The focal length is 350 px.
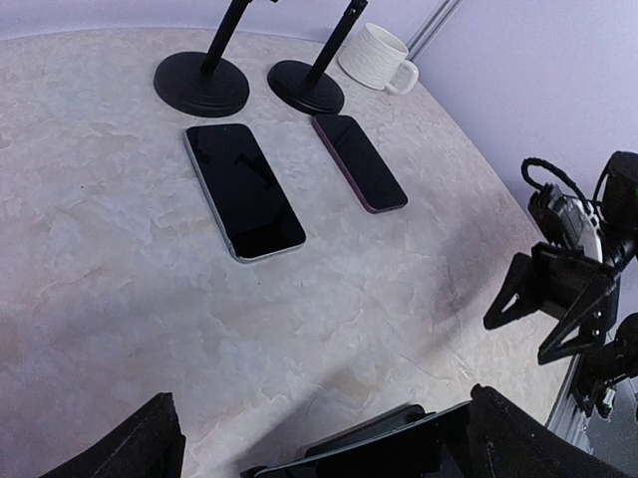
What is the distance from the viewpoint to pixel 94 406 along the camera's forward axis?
0.17m

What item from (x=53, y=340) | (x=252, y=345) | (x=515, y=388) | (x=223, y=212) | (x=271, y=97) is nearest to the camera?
(x=53, y=340)

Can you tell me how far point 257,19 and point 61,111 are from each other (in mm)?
379

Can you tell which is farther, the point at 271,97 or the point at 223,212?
the point at 271,97

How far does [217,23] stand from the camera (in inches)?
18.65

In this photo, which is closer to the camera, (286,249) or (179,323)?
(179,323)

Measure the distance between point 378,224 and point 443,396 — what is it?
0.19 metres

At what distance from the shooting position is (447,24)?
2.294ft

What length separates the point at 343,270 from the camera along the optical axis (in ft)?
1.04

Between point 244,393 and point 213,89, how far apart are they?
0.981ft

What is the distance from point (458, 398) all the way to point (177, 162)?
342mm

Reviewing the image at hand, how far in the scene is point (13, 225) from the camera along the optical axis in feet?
0.62

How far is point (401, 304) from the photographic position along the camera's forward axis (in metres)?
0.33

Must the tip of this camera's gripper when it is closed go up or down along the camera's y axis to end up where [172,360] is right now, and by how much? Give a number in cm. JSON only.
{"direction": "down", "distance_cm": 2.8}

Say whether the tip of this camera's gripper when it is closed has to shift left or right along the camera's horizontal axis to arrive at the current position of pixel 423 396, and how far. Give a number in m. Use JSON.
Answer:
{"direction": "right", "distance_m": 0.090}

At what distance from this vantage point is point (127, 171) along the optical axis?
0.26m

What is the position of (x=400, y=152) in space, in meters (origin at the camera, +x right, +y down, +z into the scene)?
(0.115, -0.125, 0.488)

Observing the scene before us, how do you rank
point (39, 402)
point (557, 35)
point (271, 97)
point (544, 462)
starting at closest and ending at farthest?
point (544, 462)
point (39, 402)
point (271, 97)
point (557, 35)

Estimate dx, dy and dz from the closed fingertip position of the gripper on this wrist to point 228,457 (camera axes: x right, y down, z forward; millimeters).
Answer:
(-59, 87, 94)

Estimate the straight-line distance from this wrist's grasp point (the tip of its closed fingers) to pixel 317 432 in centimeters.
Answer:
15.7

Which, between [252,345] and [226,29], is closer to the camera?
[252,345]

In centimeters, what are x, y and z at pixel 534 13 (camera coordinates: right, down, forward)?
(45.4, -47.8, 53.9)

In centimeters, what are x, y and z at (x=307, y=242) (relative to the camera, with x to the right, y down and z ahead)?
(-1.1, 0.3, 31.6)

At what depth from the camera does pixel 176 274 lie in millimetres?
240

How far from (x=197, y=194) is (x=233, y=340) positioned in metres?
0.13

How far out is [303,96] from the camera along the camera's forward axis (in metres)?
0.42

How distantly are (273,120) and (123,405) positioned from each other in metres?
0.33
